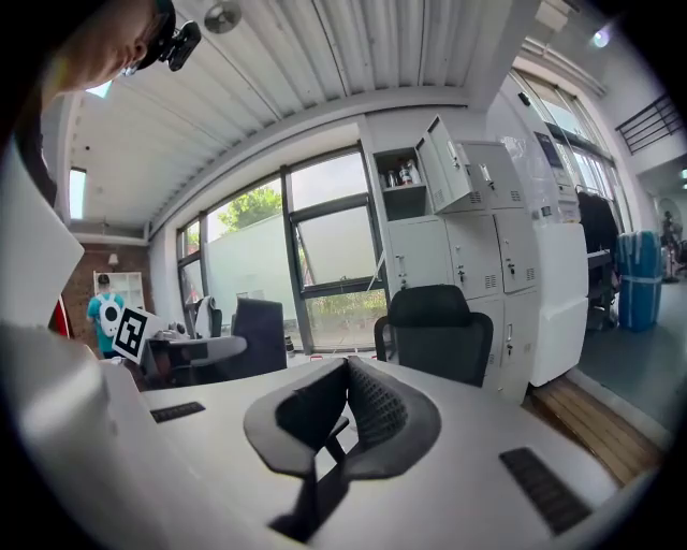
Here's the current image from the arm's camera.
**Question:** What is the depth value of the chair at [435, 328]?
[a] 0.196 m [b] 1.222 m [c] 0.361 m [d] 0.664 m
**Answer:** d

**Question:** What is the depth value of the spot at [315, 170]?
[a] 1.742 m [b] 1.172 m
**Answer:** a

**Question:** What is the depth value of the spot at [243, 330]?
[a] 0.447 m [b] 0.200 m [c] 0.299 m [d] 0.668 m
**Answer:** b

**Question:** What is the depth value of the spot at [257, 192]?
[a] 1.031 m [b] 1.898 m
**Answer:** b

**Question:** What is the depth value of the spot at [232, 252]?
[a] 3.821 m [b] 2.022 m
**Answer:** b

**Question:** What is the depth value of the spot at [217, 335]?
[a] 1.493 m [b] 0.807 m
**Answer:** a

